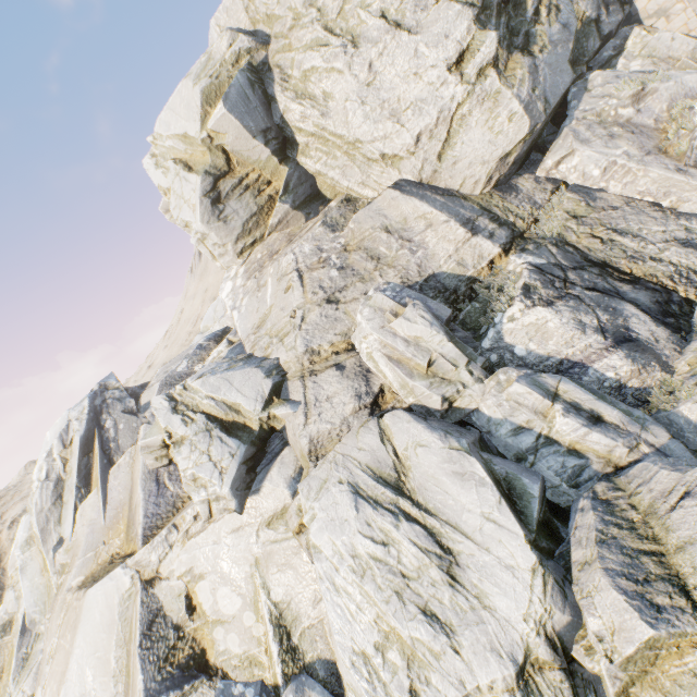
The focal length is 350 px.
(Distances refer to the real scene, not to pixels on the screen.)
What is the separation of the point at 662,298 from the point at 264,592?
1275cm

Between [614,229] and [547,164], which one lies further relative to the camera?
[547,164]

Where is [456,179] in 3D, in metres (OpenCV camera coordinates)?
(4.02, -6.29, 12.94)

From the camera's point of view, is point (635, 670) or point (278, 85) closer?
point (635, 670)

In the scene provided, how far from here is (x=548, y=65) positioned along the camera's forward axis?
1173 cm

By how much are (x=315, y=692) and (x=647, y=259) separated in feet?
44.5

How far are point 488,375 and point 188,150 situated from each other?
17.3 meters

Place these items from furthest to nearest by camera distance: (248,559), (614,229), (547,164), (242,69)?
1. (242,69)
2. (547,164)
3. (614,229)
4. (248,559)

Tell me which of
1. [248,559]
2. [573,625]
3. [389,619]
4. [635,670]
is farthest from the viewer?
[248,559]

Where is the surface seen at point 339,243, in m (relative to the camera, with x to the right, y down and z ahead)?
(-0.37, -4.19, 13.89)

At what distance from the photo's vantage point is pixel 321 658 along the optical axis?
7.71 m

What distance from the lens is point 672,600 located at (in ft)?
14.2

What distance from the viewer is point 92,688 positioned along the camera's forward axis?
9.31m

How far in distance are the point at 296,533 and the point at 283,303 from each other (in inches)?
314

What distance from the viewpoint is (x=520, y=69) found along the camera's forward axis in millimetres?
11453

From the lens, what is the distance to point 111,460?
14.2m

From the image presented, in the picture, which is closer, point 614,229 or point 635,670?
point 635,670

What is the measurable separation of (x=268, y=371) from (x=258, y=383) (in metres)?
0.53

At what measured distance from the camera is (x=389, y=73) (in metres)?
12.5

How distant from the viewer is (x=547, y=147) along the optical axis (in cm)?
1310

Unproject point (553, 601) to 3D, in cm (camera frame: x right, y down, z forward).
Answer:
(315, 389, 536)

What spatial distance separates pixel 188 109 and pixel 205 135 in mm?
1749

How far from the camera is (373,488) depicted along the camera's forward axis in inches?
318
